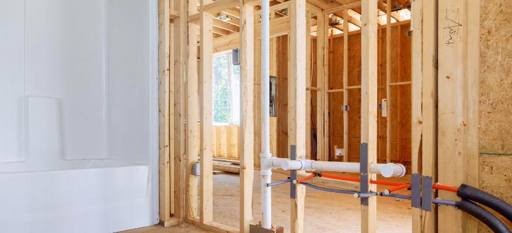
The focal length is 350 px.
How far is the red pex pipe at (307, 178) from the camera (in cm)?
206.9
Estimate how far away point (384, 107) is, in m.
5.992
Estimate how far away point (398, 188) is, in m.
1.673
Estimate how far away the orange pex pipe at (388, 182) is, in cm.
173.3
